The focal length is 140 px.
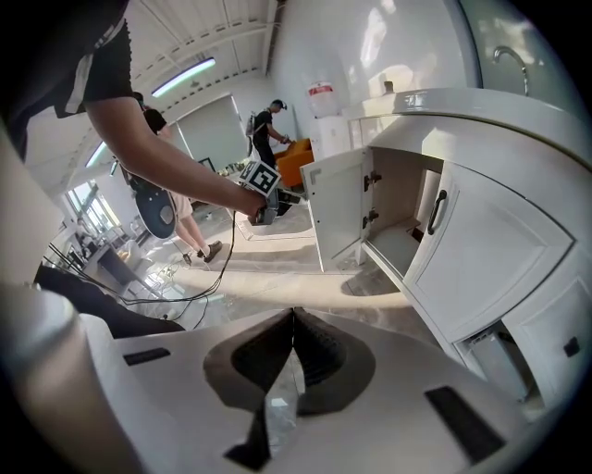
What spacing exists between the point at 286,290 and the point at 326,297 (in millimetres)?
255

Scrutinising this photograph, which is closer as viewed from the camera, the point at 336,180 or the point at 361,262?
the point at 336,180

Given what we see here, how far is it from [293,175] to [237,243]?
1169 millimetres

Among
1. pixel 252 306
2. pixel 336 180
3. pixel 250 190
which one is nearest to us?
pixel 250 190

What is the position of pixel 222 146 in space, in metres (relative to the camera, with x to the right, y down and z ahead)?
(-2.088, -2.602, 3.322)

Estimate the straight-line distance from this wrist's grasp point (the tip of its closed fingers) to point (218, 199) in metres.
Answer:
0.294

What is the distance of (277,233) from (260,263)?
368mm

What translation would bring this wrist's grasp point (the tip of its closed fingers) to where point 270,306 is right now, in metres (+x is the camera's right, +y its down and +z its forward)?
(-0.140, 0.356, 0.664)

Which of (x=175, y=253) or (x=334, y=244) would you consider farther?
(x=175, y=253)

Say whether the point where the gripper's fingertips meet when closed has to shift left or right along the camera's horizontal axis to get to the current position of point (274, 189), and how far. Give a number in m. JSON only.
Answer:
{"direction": "left", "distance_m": 0.046}

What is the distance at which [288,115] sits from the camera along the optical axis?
2.674 metres

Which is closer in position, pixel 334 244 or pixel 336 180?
pixel 336 180

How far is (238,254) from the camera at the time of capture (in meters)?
1.245

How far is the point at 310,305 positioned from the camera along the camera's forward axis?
2.371ft

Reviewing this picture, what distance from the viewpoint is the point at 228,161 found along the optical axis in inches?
141.23

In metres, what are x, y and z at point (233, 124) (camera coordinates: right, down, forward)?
(-1.717, -3.139, 3.067)

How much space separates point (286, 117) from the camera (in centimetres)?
276.6

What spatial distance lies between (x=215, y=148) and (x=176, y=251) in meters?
3.283

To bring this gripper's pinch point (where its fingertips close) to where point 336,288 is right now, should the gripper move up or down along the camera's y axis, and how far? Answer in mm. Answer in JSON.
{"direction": "down", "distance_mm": 238}

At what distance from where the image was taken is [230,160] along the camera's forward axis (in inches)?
140.96

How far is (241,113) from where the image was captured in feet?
9.612

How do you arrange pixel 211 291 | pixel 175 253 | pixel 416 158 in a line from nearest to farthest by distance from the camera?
pixel 416 158, pixel 211 291, pixel 175 253

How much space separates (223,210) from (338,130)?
2.196 meters

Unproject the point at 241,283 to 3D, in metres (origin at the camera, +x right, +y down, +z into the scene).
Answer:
(-0.391, 0.336, 0.957)

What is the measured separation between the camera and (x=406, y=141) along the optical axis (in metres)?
0.254

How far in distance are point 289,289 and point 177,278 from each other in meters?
1.250

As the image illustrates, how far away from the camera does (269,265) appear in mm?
1037
